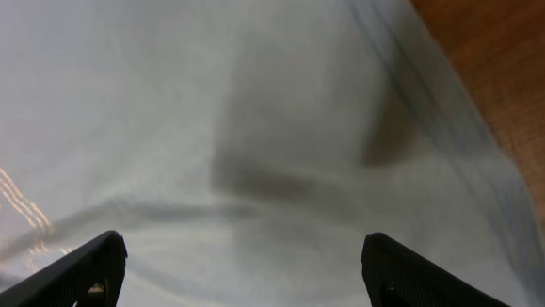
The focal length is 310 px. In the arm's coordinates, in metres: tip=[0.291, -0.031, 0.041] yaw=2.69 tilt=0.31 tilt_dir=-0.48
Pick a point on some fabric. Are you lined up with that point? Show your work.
Fabric: pixel (217, 110)
Going straight down, the gripper lands at: (277, 169)
Error right in the picture ~ -0.029 m
Error up in the picture ~ 0.025 m
Picture right, in the arm's axes = (cos(yaw), sin(yaw)) = (cos(2.69), sin(2.69)) = (-0.900, 0.436)
Picture up, in the arm's axes = (-sin(yaw), cos(yaw)) = (-0.436, -0.900)
Move = error right * picture right + error up * picture up = -0.029 * (-0.900, 0.436) + 0.025 * (-0.436, -0.900) = (0.015, -0.035) m
Goal = tip + move = (0.291, -0.031) + (0.015, -0.035) = (0.306, -0.066) m
Distance to move = sqrt(0.015**2 + (-0.035)**2) = 0.038 m
Lined up (within 0.02 m)? 0.038 >= 0.02, so no
